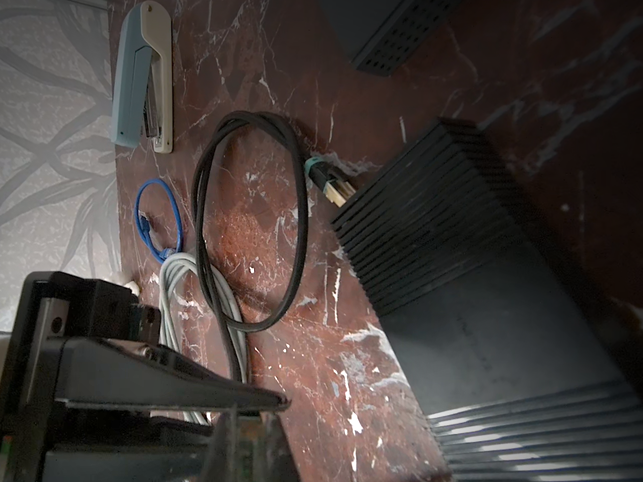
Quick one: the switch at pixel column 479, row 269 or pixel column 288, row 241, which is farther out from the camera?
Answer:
Pixel column 288, row 241.
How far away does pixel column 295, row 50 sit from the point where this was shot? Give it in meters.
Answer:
About 0.223 m.
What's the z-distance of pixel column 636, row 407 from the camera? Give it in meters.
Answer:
About 0.109 m.
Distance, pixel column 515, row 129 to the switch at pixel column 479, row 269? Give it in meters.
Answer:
About 0.053 m.
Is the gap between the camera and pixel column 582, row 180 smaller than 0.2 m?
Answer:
Yes.
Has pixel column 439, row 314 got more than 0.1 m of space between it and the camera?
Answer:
Yes.
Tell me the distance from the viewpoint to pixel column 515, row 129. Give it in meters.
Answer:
About 0.146 m.
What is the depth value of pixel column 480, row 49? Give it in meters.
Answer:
About 0.151 m.
